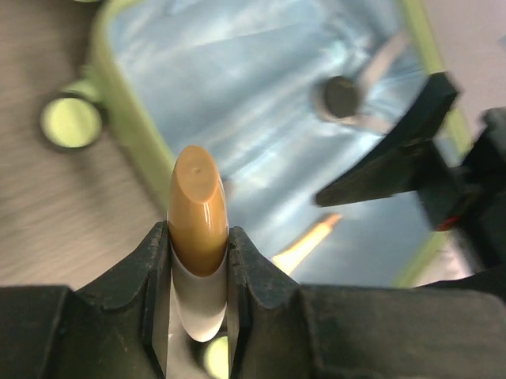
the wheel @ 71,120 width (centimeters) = 5
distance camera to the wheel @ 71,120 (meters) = 0.31
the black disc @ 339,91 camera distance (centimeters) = 49
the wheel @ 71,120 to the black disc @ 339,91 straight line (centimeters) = 37
